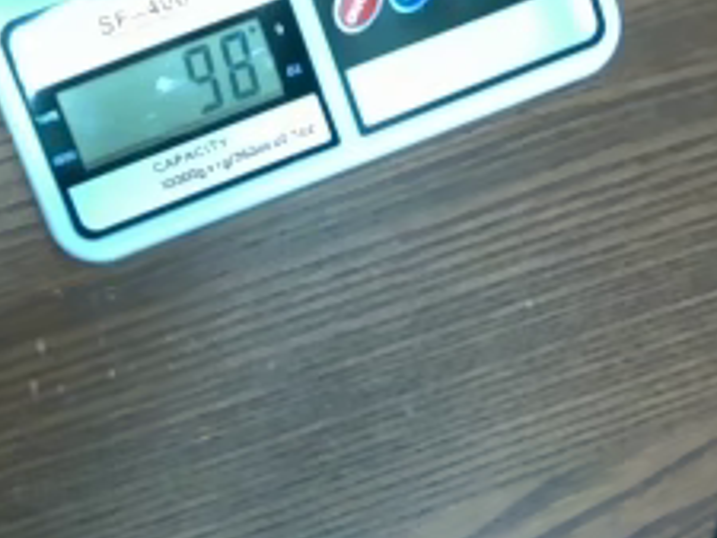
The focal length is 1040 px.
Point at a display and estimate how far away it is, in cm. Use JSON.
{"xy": [157, 100], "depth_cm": 25.2}
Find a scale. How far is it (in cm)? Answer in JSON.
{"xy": [256, 20], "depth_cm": 25.1}
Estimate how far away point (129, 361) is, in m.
0.270
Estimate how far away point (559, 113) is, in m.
0.275
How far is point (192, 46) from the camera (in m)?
0.251
